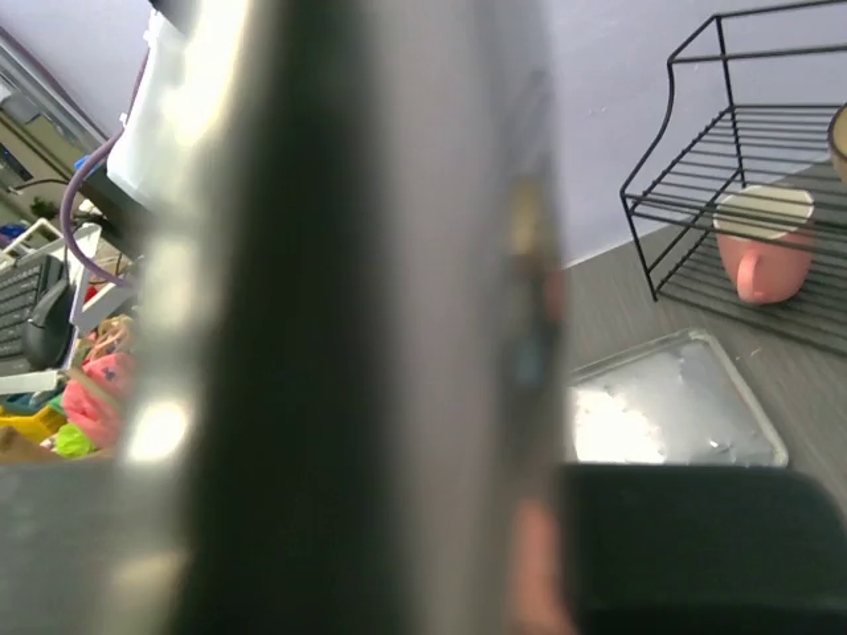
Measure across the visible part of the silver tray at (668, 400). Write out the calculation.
Actual span ≈ 18.5 cm
Edge pixels: (569, 395), (754, 398)
Span in pixels = √((754 − 569)² + (398 − 395)²) = 185 px
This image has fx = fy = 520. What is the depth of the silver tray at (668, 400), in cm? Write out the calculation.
Depth = focal length × actual span ÷ span in pixels = 520 × 18.5 ÷ 185 = 52.0 cm
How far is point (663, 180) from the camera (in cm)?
74.2
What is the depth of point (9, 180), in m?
3.13
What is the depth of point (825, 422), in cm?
45.4
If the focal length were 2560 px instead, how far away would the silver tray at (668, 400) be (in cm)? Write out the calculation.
Depth = focal length × actual span ÷ span in pixels = 2560 × 18.5 ÷ 185 = 256.0 cm
